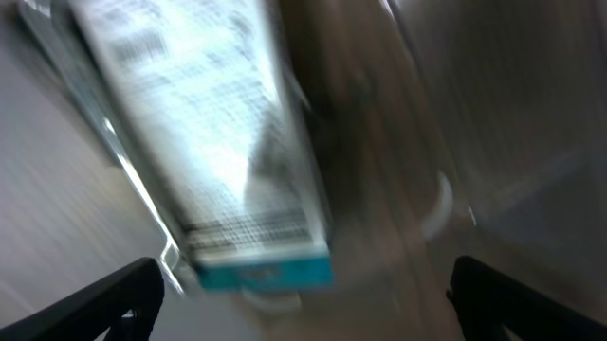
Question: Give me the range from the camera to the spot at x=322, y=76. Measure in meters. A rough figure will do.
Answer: From the viewpoint of this photo, the spot at x=322, y=76 is 0.17 meters away.

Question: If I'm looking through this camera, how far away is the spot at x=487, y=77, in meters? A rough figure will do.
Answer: The range from the camera to the spot at x=487, y=77 is 0.17 meters.

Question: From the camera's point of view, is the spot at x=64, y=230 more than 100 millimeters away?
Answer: Yes.

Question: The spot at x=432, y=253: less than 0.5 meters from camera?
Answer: Yes.

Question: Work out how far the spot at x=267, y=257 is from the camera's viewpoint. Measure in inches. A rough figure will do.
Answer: In camera coordinates, the spot at x=267, y=257 has a depth of 6 inches.

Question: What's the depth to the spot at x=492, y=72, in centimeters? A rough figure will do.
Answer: Relative to the camera, the spot at x=492, y=72 sits at a depth of 17 centimeters.

